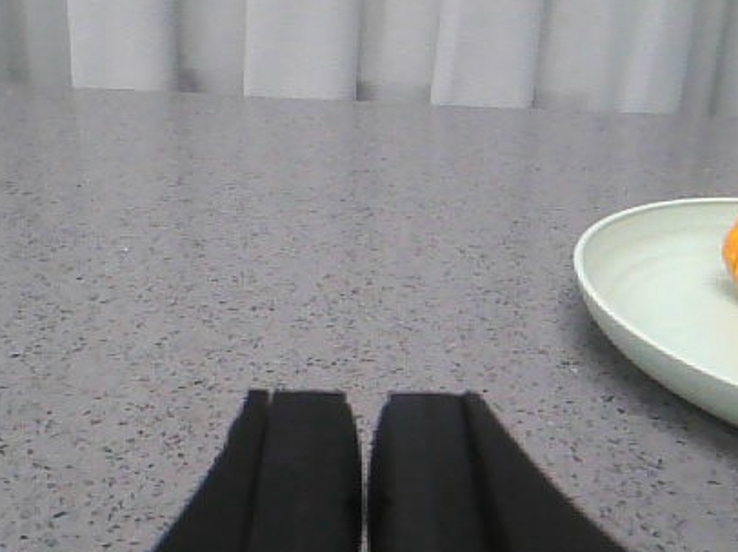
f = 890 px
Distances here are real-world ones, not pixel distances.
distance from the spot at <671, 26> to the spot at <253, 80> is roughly 32 cm
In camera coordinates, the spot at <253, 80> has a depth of 71 cm.
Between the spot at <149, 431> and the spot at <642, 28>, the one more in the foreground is the spot at <149, 431>.
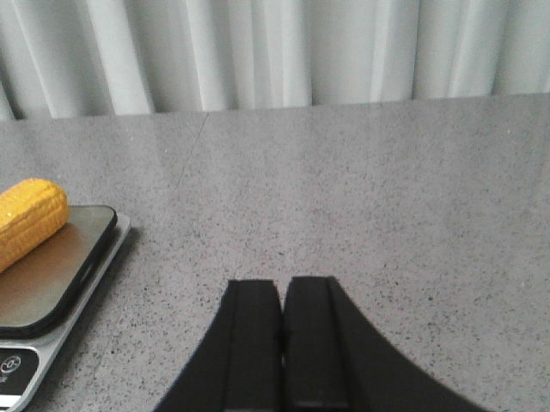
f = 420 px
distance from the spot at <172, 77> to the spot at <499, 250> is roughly 54 cm
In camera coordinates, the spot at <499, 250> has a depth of 36 cm.
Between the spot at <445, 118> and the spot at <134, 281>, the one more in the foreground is the spot at <134, 281>.
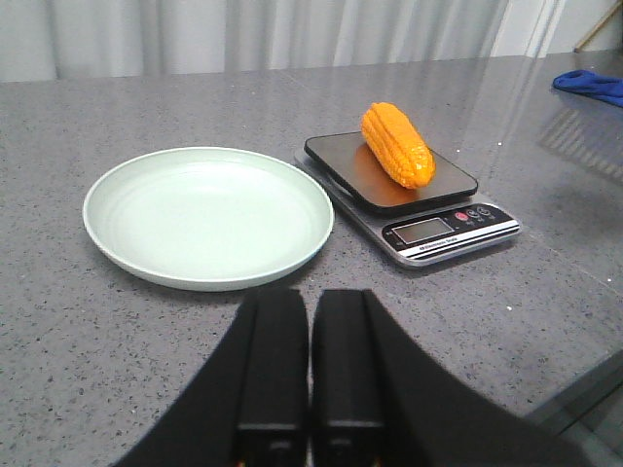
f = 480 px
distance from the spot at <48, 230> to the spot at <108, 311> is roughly 11 cm
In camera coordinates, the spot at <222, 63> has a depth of 75 cm.
